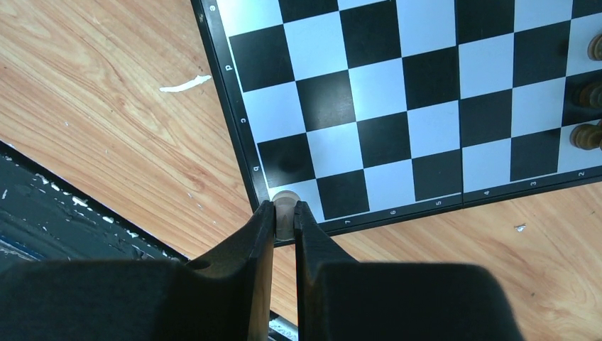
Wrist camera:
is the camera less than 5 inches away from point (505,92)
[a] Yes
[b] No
b
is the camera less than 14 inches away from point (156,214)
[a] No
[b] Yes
b
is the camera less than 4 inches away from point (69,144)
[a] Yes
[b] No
b
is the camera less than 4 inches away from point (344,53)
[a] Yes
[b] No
b
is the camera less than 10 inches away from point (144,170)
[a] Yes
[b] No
a
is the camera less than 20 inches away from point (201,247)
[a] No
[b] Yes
b
